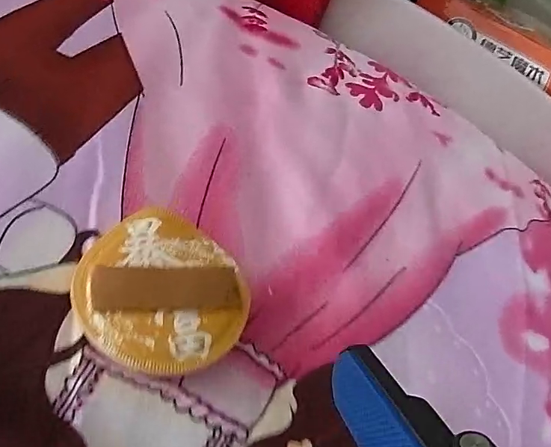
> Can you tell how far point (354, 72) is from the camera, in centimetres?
25.1 cm
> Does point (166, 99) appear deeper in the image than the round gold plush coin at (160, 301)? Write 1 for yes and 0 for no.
1
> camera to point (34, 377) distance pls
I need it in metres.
0.109 m
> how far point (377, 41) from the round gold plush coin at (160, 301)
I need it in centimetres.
23.5 cm
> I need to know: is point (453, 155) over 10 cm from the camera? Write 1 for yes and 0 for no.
1
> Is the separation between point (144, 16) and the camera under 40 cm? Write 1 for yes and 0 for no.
1
